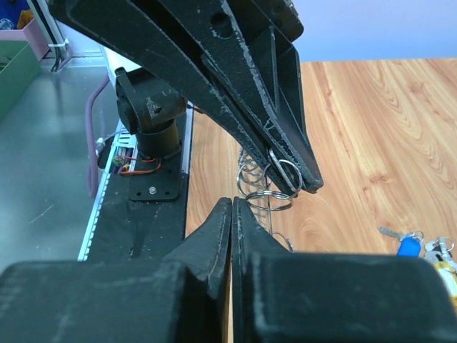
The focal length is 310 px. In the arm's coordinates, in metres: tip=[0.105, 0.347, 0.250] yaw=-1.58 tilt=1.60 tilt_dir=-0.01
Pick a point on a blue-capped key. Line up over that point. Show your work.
Blue-capped key: pixel (413, 241)
Going straight down, the gripper lands at: (226, 333)
Offset right in the image ≈ 0.234 m
Offset up in the image ≈ 0.103 m
Image right, in the arm's axes = (cos(yaw), sin(yaw)) = (cos(-1.58), sin(-1.58)) = (-0.009, -1.000)
Image up, in the arm's axes = (-sin(yaw), cos(yaw)) = (1.000, -0.009)
Move = offset right × image right + offset up × image up = 0.234 × (-0.009, -1.000) + 0.103 × (1.000, -0.009) = (0.101, -0.235) m
Target = tip + move = (0.105, 0.347) + (0.101, -0.235) = (0.206, 0.112) m
Distance to move = √(0.101² + (-0.235)²) = 0.256 m
Already lined up (within 0.02 m)? 0.256 ≥ 0.02, so no
